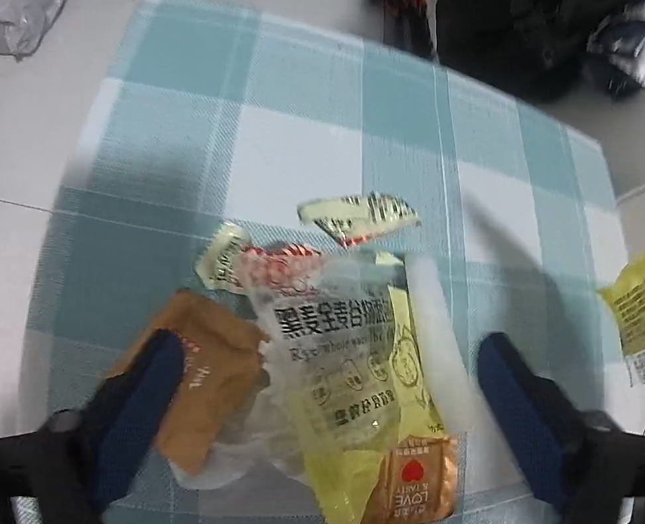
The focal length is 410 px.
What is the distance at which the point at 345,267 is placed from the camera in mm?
203

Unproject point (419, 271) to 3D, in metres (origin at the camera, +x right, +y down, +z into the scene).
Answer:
(0.050, 0.005, 0.206)

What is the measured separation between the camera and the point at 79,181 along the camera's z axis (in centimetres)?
17.0

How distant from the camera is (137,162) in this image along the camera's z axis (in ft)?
0.602

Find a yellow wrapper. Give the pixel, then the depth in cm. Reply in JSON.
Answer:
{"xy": [362, 474], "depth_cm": 11.8}

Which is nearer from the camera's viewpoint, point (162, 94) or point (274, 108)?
point (162, 94)

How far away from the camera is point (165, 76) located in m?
0.201

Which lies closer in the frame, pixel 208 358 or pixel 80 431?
pixel 80 431

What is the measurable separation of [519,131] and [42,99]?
742 mm

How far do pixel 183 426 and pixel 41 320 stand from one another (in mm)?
81

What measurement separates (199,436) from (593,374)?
27.9cm

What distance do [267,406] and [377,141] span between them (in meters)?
0.169

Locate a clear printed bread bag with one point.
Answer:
(355, 362)

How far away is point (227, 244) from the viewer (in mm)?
181

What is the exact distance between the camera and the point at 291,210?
0.679 ft

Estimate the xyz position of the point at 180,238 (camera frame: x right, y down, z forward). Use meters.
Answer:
(-0.067, -0.010, 0.183)

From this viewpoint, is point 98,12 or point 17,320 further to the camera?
point 98,12

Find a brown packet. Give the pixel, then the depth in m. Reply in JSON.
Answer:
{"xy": [213, 375], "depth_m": 0.143}

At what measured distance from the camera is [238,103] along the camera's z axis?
0.698ft

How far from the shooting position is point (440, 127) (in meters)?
0.261
